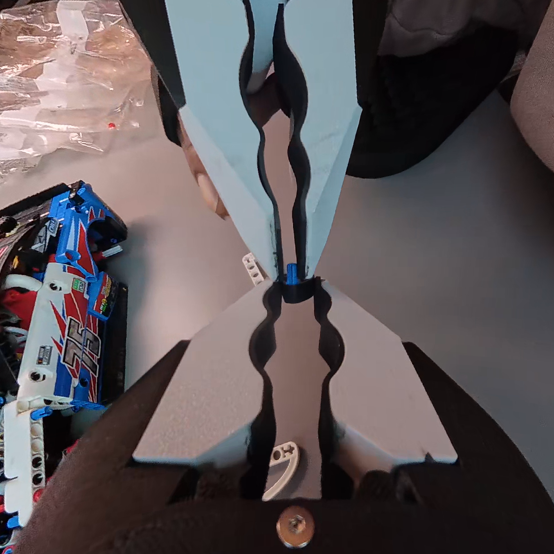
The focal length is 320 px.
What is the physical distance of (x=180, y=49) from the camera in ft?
0.36

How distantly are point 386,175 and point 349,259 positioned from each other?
0.249ft

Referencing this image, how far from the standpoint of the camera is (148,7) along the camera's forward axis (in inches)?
4.31

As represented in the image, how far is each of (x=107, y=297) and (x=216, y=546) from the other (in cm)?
23.2

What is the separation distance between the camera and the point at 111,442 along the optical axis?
0.07m

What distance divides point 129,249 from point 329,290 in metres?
0.23

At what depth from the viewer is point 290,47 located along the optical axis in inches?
4.55

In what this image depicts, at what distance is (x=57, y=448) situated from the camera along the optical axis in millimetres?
186

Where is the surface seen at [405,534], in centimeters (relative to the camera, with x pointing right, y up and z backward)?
(2.0, -4.0, -4.4)

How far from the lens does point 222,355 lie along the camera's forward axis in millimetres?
89

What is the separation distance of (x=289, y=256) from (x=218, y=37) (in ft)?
0.46

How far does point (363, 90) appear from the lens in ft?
0.39

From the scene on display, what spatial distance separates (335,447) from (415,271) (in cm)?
14.6

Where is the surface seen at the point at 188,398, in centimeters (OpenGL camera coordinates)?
(-2.1, -3.0, -7.5)

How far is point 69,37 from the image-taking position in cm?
47.3

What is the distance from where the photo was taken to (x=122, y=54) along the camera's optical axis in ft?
1.39

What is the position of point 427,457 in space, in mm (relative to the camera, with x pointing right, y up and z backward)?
(31, -37, -58)

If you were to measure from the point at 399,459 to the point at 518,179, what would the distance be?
0.709 feet
